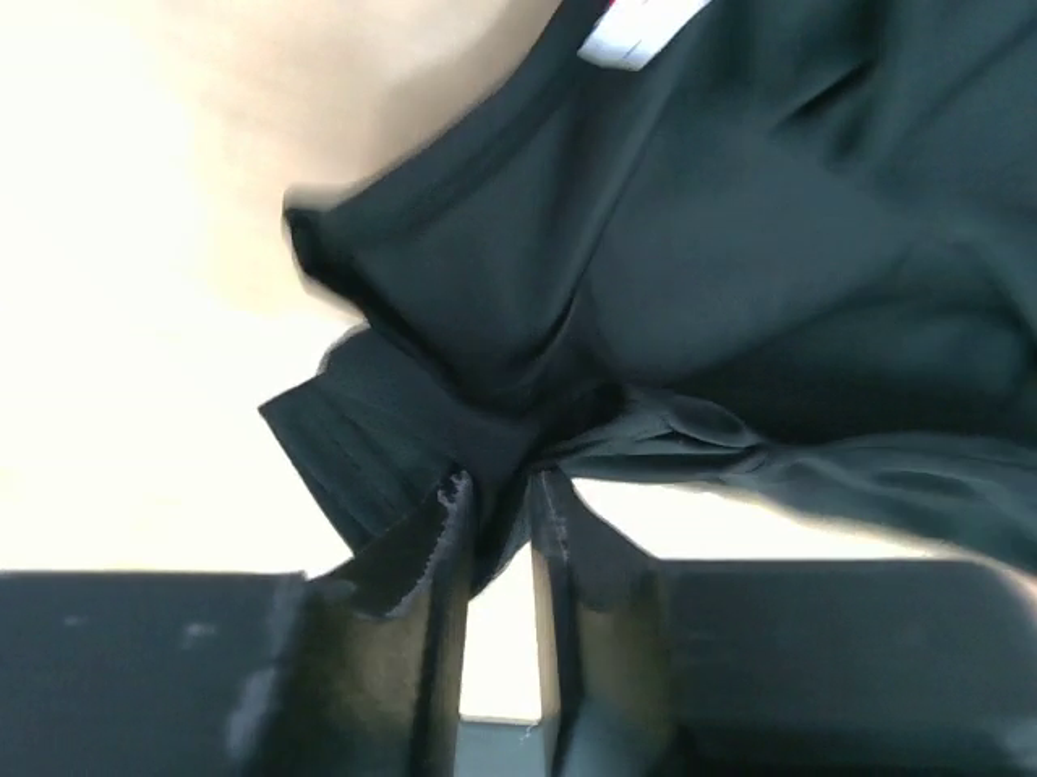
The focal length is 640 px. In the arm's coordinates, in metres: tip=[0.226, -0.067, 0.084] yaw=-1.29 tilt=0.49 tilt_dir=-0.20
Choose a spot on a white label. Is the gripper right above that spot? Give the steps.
White label: at (635, 31)
Spot straight below the gripper: (480, 411)
Gap right in the image ≈ 0.043 m
Gap up in the image ≈ 0.094 m
Image right, in the arm's axes = (cos(yaw), sin(yaw)) = (cos(-1.29), sin(-1.29)) = (0.277, -0.961)
Image up, in the arm's axes = (-sin(yaw), cos(yaw)) = (0.961, 0.277)
Move = gap right * image right + gap up * image up = 0.043 * (0.277, -0.961) + 0.094 * (0.961, 0.277) = (0.102, -0.015) m
Goal = tip + move = (0.226, -0.067) + (0.102, -0.015) = (0.328, -0.082) m
Distance to move = sqrt(0.102^2 + (-0.015)^2) = 0.103 m
Lined up (within 0.02 m)? 0.103 >= 0.02, so no
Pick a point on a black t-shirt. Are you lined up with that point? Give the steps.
Black t-shirt: at (739, 263)
Spot straight below the gripper: (480, 411)
Gap right in the image ≈ 0.081 m
Gap up in the image ≈ 0.034 m
Image right, in the arm's axes = (cos(yaw), sin(yaw)) = (cos(-1.29), sin(-1.29)) = (0.277, -0.961)
Image up, in the arm's axes = (-sin(yaw), cos(yaw)) = (0.961, 0.277)
Move = gap right * image right + gap up * image up = 0.081 * (0.277, -0.961) + 0.034 * (0.961, 0.277) = (0.055, -0.068) m
Goal = tip + move = (0.226, -0.067) + (0.055, -0.068) = (0.281, -0.135) m
Distance to move = sqrt(0.055^2 + (-0.068)^2) = 0.087 m
Lined up (within 0.02 m)? 0.087 >= 0.02, so no
